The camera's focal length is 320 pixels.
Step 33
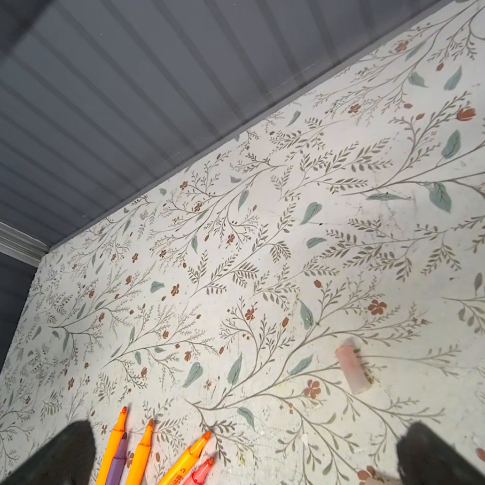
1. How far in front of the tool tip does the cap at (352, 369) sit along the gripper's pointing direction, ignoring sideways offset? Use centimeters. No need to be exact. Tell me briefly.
Still 14 centimetres.
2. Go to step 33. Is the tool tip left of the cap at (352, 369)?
yes
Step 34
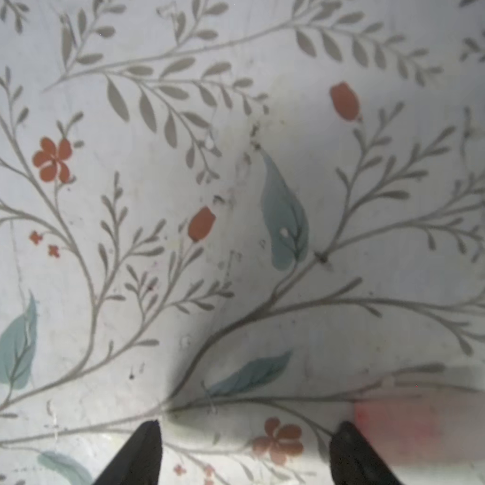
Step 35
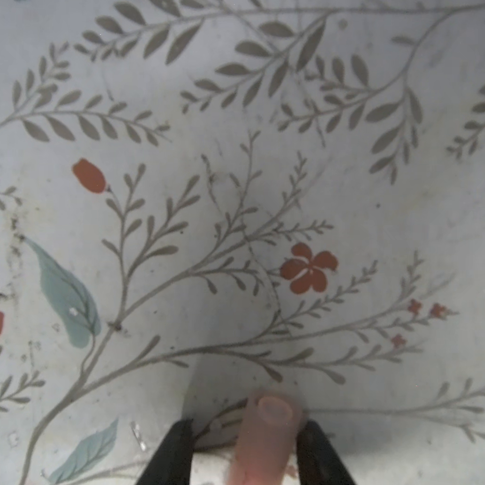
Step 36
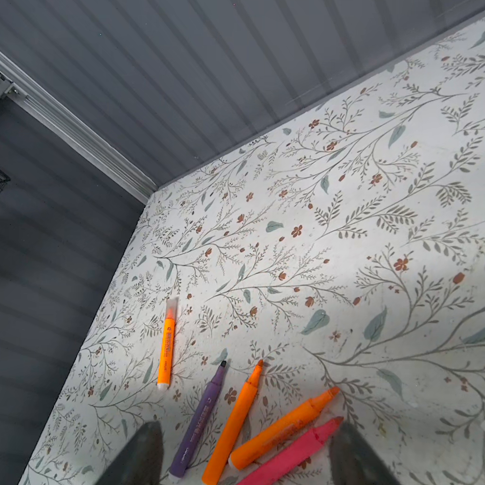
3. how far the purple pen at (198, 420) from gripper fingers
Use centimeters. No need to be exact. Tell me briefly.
My estimate: 28 centimetres.
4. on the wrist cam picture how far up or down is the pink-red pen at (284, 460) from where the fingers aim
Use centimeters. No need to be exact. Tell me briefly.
A correction of 17 centimetres down.
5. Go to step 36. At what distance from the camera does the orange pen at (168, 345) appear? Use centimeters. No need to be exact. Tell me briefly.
45 centimetres or so.
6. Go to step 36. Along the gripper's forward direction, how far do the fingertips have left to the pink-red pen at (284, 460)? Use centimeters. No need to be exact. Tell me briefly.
Something like 10 centimetres.
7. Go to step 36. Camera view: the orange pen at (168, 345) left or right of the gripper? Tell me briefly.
Hmm, left.
